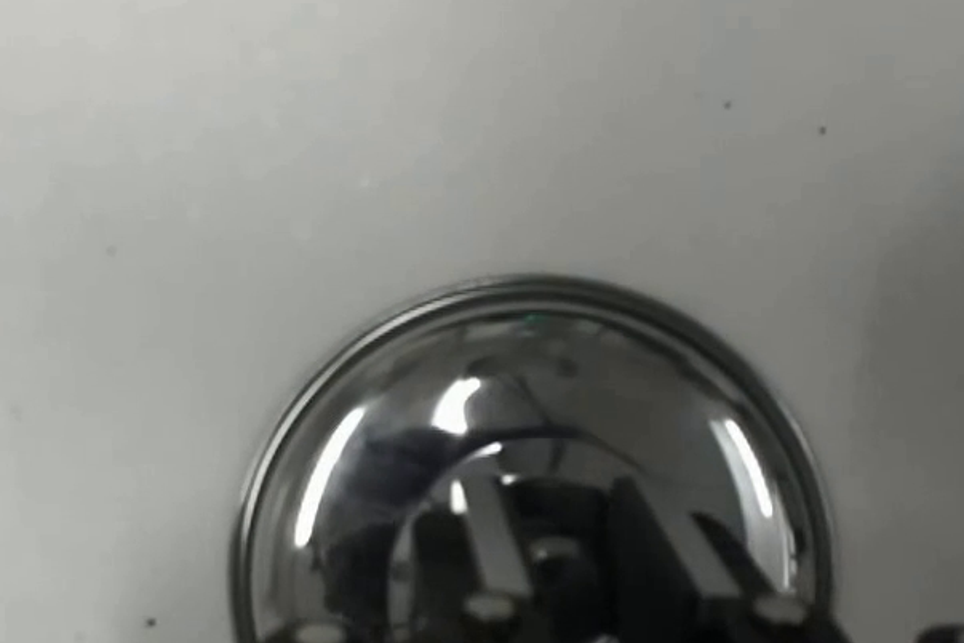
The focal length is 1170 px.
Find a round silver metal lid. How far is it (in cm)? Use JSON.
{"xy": [529, 375], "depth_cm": 18.1}
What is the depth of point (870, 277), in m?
0.182
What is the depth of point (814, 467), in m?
0.181
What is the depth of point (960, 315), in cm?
18.3
